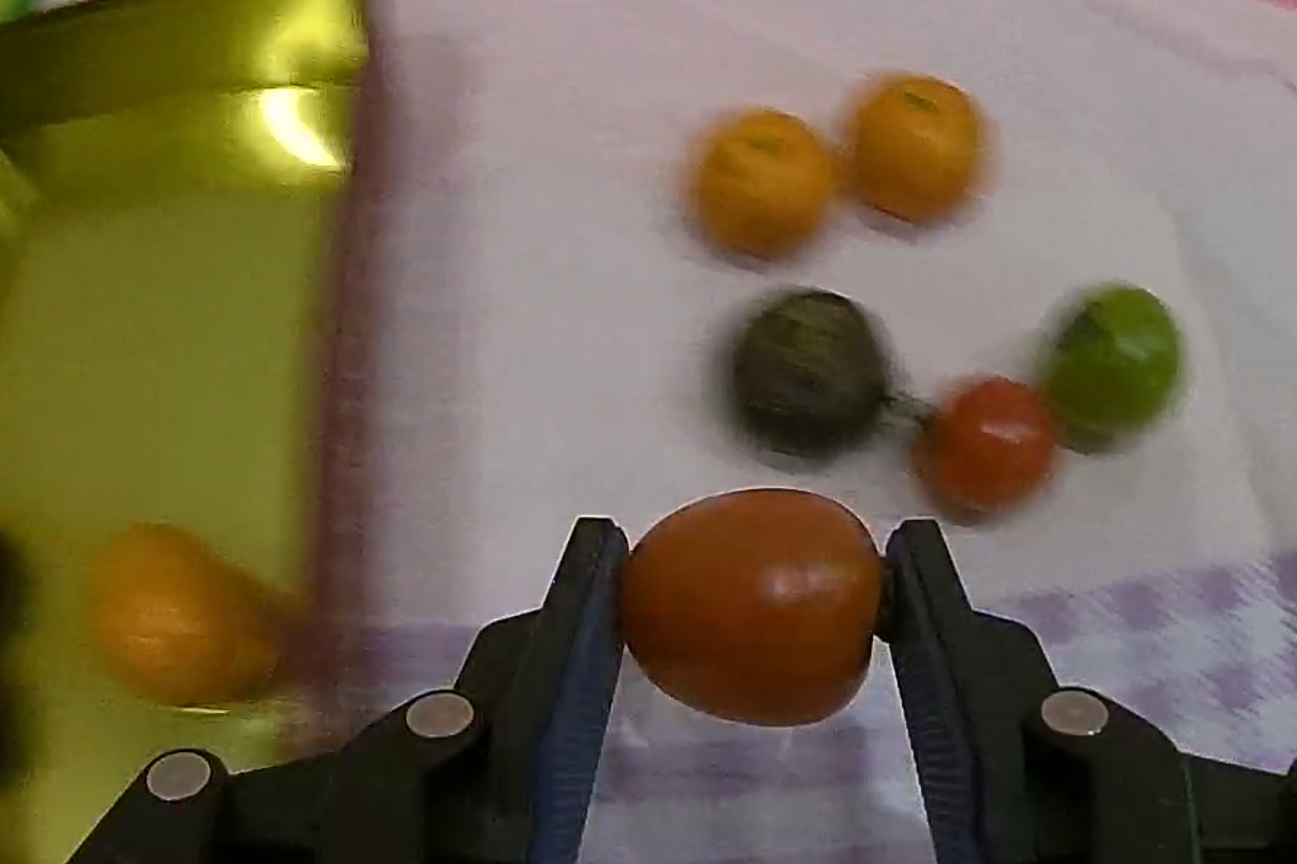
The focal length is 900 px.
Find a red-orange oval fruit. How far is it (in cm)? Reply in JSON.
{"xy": [751, 606], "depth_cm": 10.2}
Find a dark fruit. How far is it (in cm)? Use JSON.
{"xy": [806, 371], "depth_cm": 19.3}
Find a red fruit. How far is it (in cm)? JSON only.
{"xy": [985, 445], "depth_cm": 18.8}
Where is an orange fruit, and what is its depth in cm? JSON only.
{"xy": [177, 614], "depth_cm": 14.0}
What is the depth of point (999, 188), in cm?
25.7
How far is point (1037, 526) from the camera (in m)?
0.21
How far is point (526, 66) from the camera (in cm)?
25.8
